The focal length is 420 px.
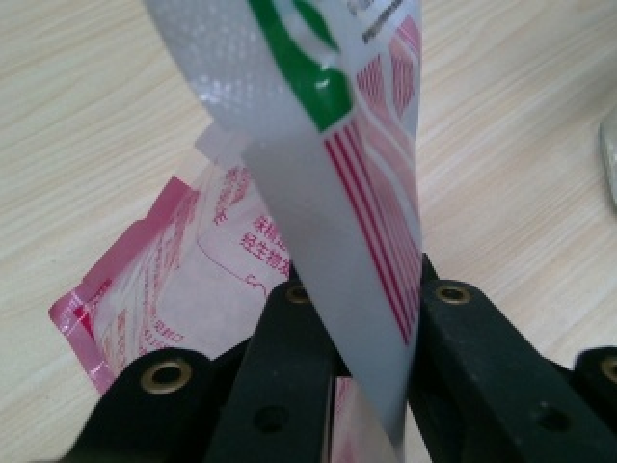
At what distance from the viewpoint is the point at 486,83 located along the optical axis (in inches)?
9.56

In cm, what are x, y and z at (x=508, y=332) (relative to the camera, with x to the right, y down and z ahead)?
(3.2, 1.6, 6.5)

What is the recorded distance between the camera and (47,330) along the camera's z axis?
0.621 feet

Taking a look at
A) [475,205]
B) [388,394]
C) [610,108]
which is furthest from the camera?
[610,108]

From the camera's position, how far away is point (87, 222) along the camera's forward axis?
8.29 inches

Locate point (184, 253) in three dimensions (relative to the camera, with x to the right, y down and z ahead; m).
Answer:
(-0.058, 0.010, 0.200)

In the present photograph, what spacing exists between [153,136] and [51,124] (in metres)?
0.058

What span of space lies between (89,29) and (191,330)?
8.09 inches

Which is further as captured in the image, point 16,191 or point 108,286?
point 16,191

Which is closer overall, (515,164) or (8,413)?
(8,413)

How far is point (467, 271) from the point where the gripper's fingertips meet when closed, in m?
0.106

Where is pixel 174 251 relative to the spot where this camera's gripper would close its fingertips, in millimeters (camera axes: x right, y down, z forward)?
(-78, 8, 90)

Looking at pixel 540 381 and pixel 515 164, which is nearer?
pixel 540 381

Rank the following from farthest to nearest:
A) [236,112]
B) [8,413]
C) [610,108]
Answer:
[610,108]
[8,413]
[236,112]

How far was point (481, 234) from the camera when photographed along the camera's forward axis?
0.668ft

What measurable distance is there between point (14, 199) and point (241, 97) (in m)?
0.220

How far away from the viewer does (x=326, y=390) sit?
5.6 centimetres

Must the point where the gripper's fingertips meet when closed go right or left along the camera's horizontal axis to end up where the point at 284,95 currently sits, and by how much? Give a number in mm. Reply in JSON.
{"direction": "left", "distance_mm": 18}

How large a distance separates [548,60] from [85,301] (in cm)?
28.9

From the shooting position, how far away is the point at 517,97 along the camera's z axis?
0.782 feet

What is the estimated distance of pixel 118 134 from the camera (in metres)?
0.233

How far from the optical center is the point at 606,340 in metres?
0.181

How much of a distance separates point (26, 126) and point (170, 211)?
10.2cm

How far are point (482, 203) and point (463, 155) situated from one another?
0.030 m

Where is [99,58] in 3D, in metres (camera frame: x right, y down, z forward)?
(-0.125, -0.104, 0.256)

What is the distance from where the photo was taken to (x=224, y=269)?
0.196m

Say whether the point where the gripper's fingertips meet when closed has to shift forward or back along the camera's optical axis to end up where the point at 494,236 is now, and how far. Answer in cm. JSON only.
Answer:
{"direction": "forward", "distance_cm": 9.2}
